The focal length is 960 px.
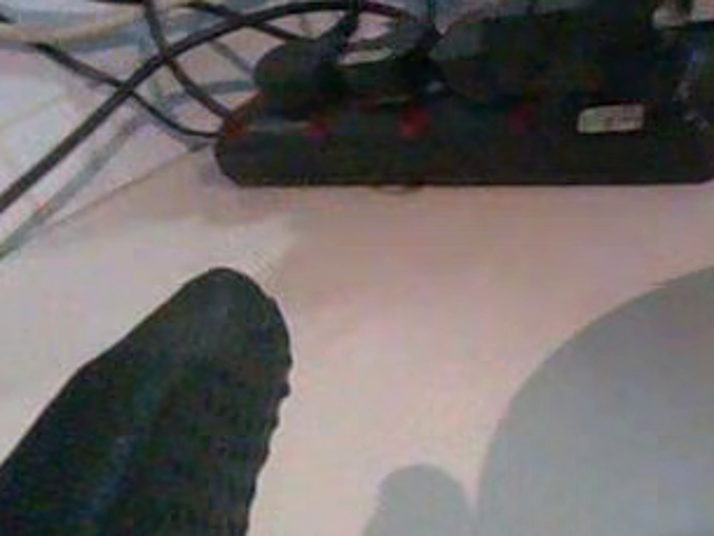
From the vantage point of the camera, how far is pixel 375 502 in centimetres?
25.3

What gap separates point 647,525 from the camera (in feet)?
0.681

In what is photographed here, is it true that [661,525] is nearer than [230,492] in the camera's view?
No

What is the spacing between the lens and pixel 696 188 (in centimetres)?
32.2

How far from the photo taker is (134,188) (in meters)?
0.518

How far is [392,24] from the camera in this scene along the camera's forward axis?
42.8 cm

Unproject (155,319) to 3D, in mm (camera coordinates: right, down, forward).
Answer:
(-19, 5, 94)

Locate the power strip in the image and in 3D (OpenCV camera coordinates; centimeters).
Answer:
(474,132), at (4.6, -5.3, 37.1)

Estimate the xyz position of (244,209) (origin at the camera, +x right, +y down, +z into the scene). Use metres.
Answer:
(-0.050, -0.026, 0.451)

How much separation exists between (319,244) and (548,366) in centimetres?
14.8

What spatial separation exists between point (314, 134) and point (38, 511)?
0.366 m

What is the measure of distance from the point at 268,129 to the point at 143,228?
0.258 ft

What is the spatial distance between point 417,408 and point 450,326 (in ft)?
0.127

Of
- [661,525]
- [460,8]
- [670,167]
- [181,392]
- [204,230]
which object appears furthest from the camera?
[460,8]

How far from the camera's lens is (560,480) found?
9.10 inches

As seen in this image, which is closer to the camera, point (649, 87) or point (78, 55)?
point (649, 87)

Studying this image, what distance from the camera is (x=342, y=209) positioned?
414 mm

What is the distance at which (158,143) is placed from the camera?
1.739 feet
